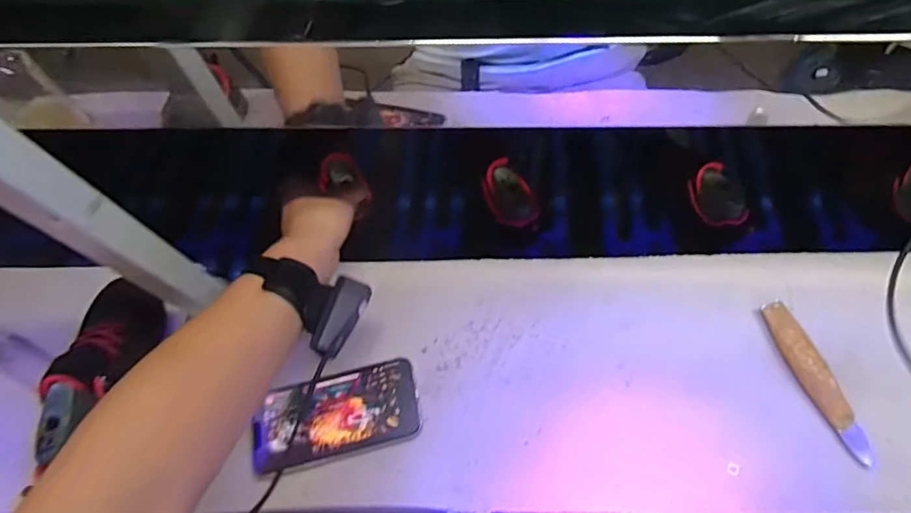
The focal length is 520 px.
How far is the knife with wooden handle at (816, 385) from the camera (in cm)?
51.3
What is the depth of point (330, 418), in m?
0.505
